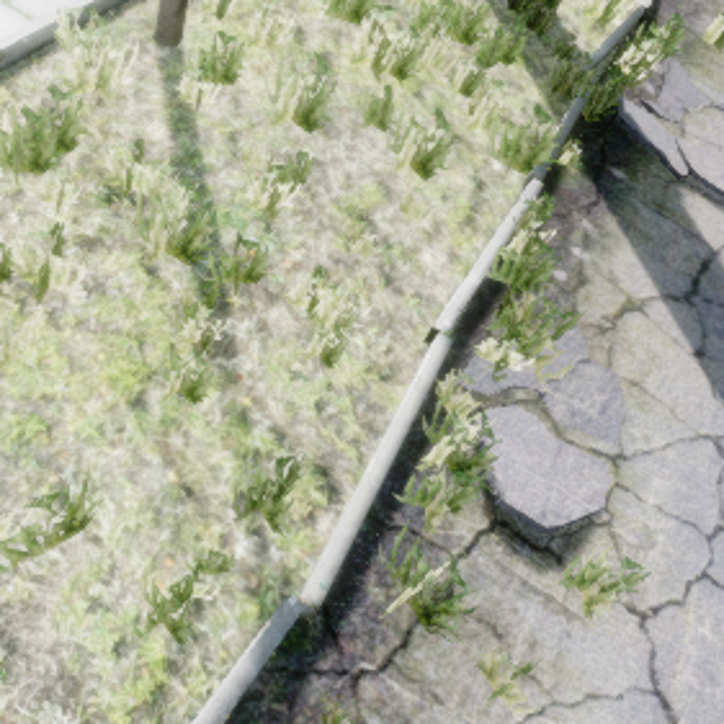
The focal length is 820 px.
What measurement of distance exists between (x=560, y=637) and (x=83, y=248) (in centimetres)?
275

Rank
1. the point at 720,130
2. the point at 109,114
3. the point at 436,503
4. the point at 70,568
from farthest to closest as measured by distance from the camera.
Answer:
the point at 720,130 > the point at 109,114 > the point at 436,503 > the point at 70,568

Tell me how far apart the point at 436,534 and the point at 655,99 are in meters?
4.28

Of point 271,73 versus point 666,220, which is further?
point 666,220

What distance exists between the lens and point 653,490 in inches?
167

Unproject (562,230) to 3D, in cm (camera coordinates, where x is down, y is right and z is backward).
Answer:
(-85, 125, -510)

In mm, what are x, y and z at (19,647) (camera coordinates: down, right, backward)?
(943, -1184, -3067)

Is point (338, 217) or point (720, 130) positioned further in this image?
point (720, 130)

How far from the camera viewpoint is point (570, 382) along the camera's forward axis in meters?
4.39

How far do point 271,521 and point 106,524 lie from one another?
642mm

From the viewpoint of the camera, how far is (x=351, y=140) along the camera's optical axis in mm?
4984

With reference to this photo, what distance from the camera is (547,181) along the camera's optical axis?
5.32 metres

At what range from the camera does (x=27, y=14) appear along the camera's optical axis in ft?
15.5

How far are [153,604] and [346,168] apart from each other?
2667 mm

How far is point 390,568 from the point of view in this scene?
11.8 ft

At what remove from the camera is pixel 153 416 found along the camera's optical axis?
12.0 feet

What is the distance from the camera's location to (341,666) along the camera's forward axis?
3.37m

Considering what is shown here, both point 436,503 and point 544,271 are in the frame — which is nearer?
point 436,503

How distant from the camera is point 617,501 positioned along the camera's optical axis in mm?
4146

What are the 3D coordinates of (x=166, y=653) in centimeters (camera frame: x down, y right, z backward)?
(100, -71, -320)

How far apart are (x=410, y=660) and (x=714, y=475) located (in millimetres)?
1948

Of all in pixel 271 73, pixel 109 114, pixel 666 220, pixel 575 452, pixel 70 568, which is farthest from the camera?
pixel 666 220

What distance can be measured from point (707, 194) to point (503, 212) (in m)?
1.76
